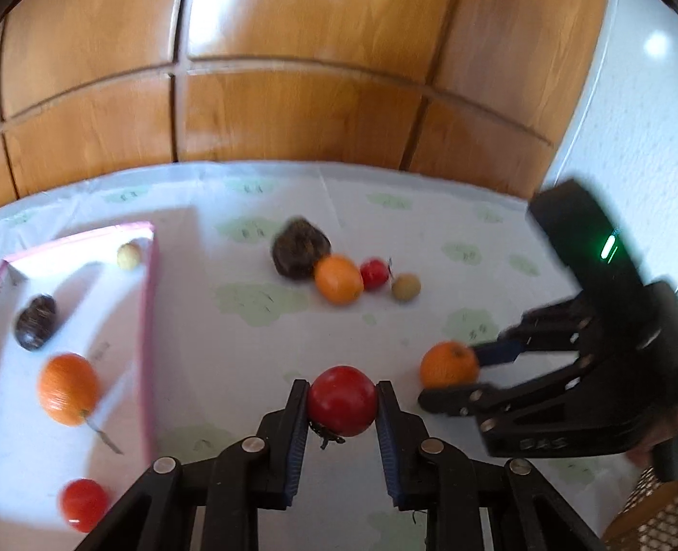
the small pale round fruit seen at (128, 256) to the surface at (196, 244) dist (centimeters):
7
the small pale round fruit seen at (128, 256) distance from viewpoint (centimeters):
19
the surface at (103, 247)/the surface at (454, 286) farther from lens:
surface at (454, 286)
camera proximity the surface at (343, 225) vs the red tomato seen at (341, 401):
red tomato seen at (341, 401)
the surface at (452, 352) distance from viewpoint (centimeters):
17
